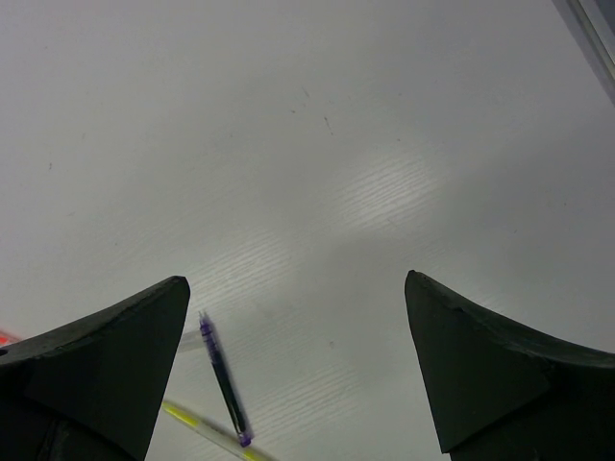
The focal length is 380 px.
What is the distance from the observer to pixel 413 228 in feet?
1.023

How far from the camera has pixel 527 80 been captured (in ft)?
0.989

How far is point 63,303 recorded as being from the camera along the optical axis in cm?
35.2

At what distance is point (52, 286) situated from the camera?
354mm

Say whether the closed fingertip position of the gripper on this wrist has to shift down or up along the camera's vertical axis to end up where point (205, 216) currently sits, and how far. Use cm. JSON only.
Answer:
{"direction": "up", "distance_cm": 3.4}

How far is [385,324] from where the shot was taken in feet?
1.032

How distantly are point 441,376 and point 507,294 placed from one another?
227 mm

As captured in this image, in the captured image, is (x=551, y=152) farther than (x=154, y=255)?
No

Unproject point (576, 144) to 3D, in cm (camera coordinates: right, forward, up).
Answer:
(21.1, 29.7, 7.0)

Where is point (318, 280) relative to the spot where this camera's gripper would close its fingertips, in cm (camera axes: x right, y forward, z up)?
(1.3, 17.3, -2.1)

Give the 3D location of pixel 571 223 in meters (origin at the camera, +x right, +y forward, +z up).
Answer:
(0.207, 0.297, 0.008)

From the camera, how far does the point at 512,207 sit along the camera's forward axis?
0.302 metres

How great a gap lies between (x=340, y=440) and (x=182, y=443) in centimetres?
14.2

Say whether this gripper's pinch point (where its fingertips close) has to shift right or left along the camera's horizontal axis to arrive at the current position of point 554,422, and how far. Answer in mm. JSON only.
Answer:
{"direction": "right", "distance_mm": 45}

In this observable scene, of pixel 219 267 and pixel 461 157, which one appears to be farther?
pixel 219 267

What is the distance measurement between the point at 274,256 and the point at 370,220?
87mm

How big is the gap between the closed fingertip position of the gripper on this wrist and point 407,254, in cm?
18.5

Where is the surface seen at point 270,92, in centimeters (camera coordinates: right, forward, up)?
(-3.4, 32.7, 12.2)

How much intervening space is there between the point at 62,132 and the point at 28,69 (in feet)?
0.232

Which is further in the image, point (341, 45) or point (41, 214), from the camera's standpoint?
point (41, 214)

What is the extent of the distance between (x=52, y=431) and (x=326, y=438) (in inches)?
11.47

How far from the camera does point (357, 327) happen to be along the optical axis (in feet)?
1.042

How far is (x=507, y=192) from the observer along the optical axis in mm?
303

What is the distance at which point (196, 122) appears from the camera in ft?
1.102

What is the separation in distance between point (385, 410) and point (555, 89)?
294 millimetres
